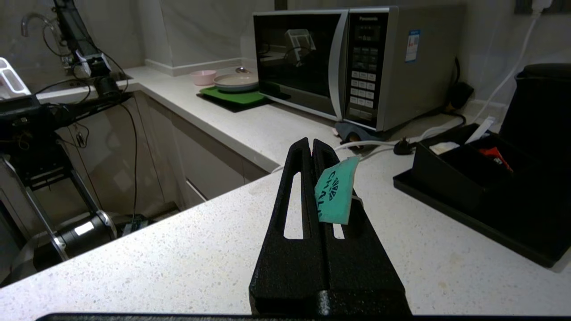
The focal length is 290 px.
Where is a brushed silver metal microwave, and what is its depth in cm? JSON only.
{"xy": [355, 63], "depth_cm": 64.9}
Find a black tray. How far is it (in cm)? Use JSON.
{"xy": [546, 255], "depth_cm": 35.9}
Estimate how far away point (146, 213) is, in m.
1.676
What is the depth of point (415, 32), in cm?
62.2
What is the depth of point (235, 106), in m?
0.971
